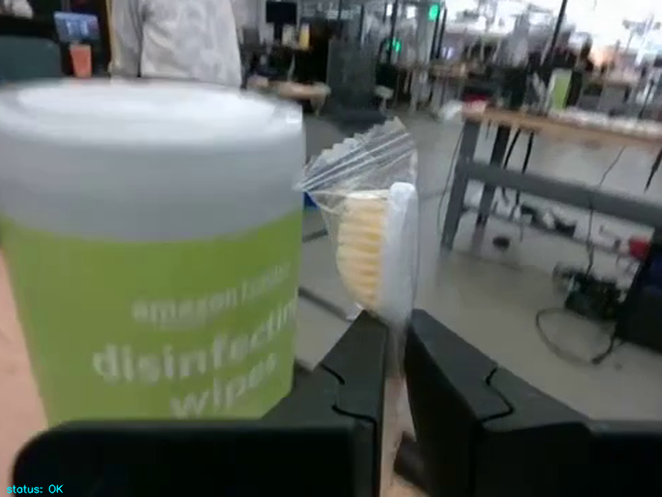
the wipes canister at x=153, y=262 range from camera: 13.0cm
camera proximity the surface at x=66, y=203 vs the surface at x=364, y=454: The surface at x=364, y=454
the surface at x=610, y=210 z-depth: 210.6cm
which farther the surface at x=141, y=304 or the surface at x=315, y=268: The surface at x=315, y=268
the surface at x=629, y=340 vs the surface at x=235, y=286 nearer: The surface at x=235, y=286
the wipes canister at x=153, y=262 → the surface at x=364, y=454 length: 10.7cm
